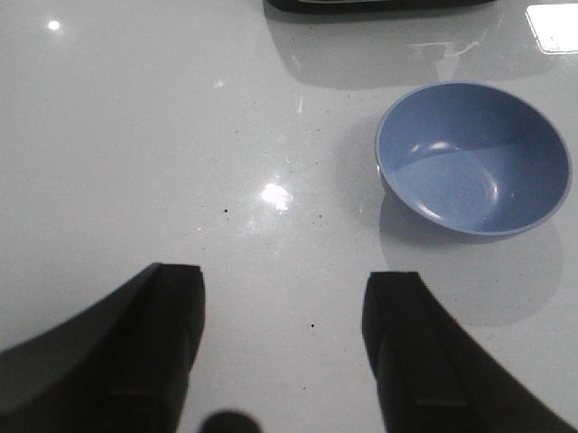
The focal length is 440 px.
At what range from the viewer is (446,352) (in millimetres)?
84

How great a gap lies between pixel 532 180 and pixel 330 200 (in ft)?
0.50

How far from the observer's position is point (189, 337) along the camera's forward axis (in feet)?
0.32

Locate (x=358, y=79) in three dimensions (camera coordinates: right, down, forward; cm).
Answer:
(6.8, -11.4, 43.5)

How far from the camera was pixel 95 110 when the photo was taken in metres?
0.43

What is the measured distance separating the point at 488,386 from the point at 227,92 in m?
0.39

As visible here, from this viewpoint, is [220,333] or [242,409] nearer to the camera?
[242,409]

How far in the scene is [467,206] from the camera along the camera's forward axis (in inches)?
14.06

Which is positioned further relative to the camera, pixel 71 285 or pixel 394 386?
pixel 71 285

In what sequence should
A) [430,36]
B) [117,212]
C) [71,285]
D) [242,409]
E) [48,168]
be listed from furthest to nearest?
[430,36] > [48,168] > [117,212] > [71,285] > [242,409]

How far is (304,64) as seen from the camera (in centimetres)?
44.8

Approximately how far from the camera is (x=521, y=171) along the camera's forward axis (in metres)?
0.35

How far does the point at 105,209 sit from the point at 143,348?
31.3 cm

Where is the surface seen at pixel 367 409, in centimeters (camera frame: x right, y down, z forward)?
(5.0, 13.7, 28.7)

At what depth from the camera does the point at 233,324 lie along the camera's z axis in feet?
1.04

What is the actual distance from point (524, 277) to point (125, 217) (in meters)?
0.31

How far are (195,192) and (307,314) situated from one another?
14.0 centimetres

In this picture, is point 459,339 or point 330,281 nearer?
point 459,339

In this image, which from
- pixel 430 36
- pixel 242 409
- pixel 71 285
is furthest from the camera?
pixel 430 36

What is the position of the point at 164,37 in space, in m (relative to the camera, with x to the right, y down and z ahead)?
(-0.134, -0.170, 0.477)

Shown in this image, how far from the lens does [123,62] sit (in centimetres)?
46.0

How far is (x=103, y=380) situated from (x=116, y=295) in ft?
0.07

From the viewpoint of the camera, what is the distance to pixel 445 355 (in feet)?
0.27
